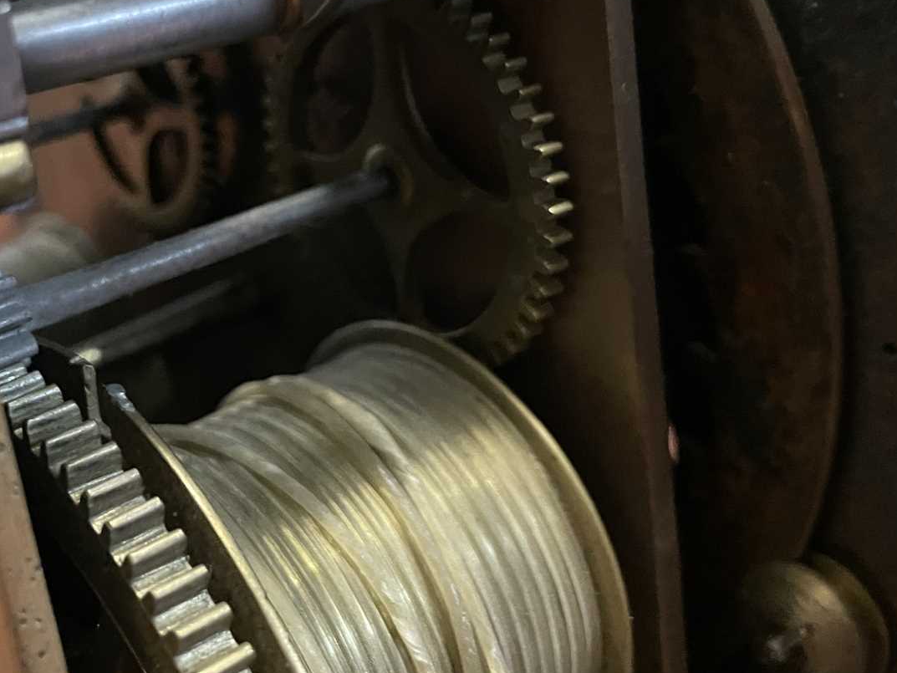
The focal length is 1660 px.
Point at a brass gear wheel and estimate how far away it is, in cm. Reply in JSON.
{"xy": [437, 162], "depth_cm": 20.2}
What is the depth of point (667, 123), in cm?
19.4
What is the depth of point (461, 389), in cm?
19.3
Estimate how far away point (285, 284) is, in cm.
23.1
